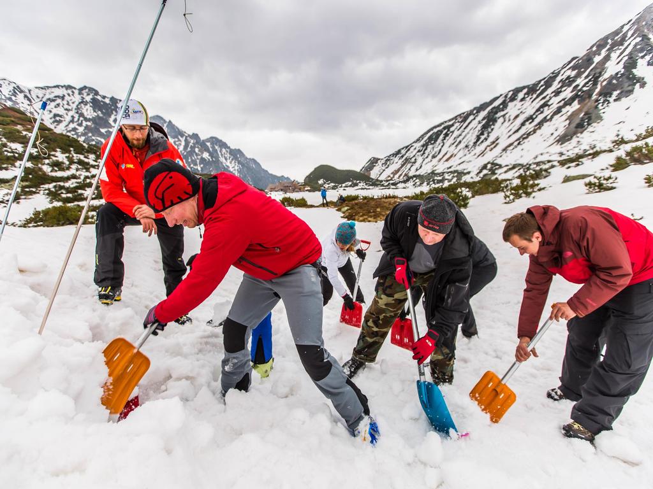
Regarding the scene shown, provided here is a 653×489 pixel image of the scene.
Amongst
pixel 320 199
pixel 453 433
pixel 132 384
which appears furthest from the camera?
pixel 320 199

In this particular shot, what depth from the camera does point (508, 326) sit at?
160 inches

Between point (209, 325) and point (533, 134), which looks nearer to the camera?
point (209, 325)

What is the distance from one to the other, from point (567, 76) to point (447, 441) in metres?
106

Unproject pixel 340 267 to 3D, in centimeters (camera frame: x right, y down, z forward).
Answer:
(23, 39, 489)

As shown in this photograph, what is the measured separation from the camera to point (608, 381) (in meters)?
2.17

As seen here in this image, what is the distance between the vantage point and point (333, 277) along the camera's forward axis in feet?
14.6

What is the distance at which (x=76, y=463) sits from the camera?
1.25 m

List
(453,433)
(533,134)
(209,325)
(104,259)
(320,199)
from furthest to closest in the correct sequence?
1. (533,134)
2. (320,199)
3. (209,325)
4. (104,259)
5. (453,433)

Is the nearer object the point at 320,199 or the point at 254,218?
the point at 254,218

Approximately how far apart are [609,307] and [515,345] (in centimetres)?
155

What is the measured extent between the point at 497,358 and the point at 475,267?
3.67ft

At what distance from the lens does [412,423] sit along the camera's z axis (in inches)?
98.5

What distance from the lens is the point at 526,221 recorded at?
2.19 m

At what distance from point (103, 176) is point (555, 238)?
4038 millimetres

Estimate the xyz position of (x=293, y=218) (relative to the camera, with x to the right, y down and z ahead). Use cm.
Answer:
(-26, -20, 221)

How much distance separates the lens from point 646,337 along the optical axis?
211 cm

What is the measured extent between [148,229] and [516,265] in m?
6.42

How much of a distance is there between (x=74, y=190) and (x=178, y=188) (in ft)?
66.4

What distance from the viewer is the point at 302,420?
2252 mm

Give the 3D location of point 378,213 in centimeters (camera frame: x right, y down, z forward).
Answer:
(231, -137, 1273)

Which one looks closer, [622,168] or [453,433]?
[453,433]

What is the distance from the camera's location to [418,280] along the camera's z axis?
3117mm
